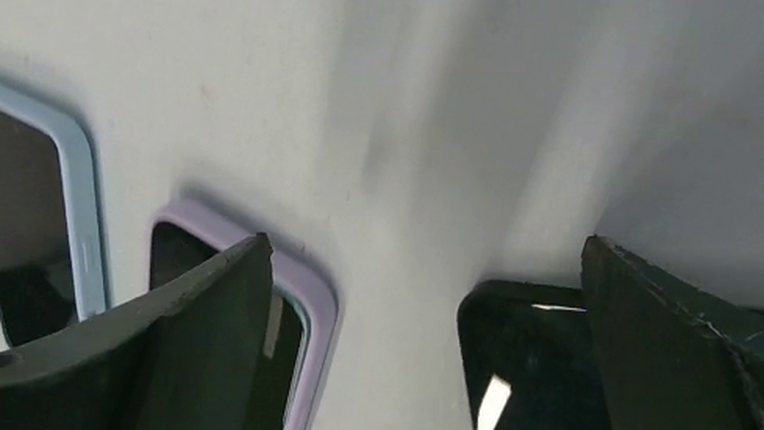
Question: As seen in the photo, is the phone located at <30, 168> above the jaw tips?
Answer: Yes

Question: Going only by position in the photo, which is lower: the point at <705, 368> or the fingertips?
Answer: The point at <705, 368>

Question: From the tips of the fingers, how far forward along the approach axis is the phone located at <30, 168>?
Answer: Around 74 mm

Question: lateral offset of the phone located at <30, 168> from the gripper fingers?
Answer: Left: 159 mm

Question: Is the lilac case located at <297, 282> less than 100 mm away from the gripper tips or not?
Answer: Yes

